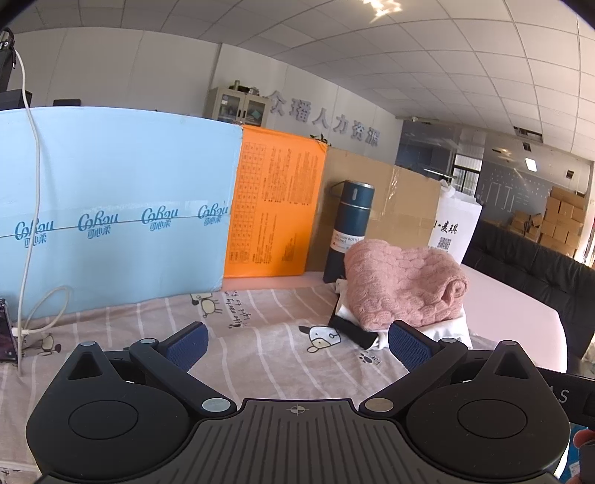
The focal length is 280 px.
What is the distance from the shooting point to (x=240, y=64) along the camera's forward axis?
3.383 metres

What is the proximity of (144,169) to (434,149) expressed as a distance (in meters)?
6.719

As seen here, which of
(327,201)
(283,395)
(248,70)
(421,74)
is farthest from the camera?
(248,70)

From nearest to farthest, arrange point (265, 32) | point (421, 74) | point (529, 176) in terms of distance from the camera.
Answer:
point (265, 32) < point (421, 74) < point (529, 176)

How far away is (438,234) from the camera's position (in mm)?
870

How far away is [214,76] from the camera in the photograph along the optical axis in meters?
3.258

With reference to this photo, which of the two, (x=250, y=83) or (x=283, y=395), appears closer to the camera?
(x=283, y=395)

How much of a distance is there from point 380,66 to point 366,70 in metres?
0.327

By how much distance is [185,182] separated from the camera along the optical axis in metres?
0.350

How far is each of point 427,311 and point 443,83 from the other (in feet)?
13.582

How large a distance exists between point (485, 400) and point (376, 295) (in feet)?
1.105

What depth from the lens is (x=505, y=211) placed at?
16.738 feet

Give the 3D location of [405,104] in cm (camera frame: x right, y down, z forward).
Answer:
(208.4, -297.6, 458.7)

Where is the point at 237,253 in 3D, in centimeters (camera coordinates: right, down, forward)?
(-11.7, -0.6, 52.3)

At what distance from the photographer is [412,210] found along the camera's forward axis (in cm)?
70.9

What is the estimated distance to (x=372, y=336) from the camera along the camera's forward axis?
0.382m

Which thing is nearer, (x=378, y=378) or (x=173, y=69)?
(x=378, y=378)

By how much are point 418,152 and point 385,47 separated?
3780 mm

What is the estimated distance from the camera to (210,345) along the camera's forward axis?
29.1cm

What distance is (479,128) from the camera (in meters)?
4.283

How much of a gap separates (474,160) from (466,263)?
4.980 meters

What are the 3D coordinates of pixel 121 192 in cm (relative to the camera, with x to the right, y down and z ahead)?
(-21.7, -7.9, 28.4)

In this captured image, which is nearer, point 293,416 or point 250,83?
point 293,416
